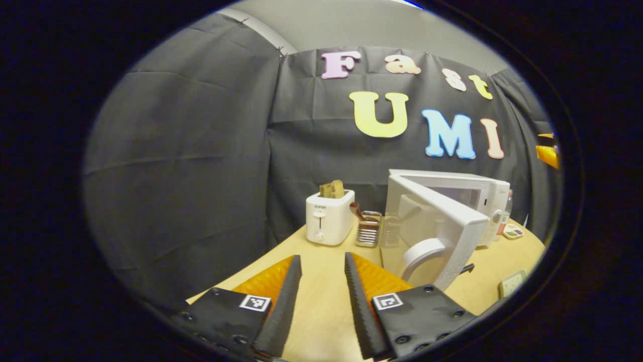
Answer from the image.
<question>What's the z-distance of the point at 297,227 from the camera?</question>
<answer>Looks like 102.4 centimetres.</answer>
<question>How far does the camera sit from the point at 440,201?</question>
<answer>I'd estimate 14.5 centimetres.</answer>
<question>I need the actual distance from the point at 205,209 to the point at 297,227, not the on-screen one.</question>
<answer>Roughly 61.5 centimetres in a straight line.</answer>
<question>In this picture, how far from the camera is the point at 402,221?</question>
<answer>Depth: 26.1 centimetres.</answer>
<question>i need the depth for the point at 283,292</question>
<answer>Close to 7.7 centimetres.</answer>
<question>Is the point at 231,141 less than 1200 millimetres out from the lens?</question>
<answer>Yes.</answer>
